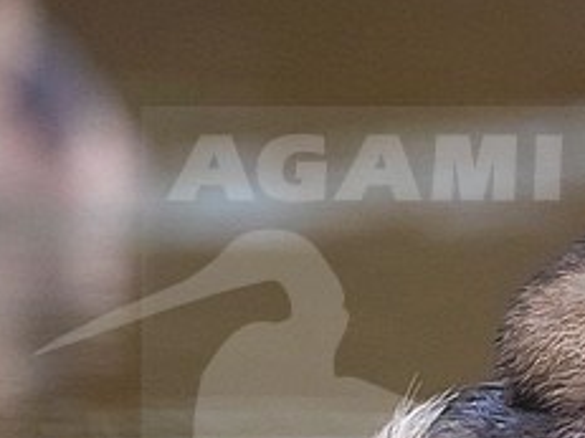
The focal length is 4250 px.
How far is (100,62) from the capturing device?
78.0 feet

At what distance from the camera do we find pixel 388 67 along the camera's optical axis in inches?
865

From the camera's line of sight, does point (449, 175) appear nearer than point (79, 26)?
Yes

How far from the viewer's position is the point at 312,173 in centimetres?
1990

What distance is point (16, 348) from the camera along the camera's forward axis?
15217mm

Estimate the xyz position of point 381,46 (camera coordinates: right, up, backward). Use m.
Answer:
(0.47, 0.91, -22.53)

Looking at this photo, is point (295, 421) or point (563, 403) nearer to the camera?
point (563, 403)

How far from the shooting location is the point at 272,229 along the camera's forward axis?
1819cm

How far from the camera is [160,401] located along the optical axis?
13851 millimetres

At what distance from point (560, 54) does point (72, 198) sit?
130 inches

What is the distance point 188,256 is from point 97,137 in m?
2.99

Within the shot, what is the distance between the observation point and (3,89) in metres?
21.0

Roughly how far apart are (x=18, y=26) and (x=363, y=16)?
2820 millimetres

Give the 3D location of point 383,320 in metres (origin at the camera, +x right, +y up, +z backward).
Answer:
(0.33, -0.37, -15.33)

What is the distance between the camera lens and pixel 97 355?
49.5 ft

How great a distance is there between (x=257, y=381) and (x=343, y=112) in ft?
23.0

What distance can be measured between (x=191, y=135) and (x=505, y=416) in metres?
10.0

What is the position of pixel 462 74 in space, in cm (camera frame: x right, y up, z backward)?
(87, 74, -2174)

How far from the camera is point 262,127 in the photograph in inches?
816

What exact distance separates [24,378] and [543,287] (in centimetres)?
378

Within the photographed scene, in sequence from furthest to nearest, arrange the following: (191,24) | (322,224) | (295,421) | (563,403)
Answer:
1. (191,24)
2. (322,224)
3. (295,421)
4. (563,403)

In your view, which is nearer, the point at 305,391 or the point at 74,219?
the point at 305,391

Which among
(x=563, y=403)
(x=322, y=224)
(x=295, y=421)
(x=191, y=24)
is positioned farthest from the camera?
(x=191, y=24)
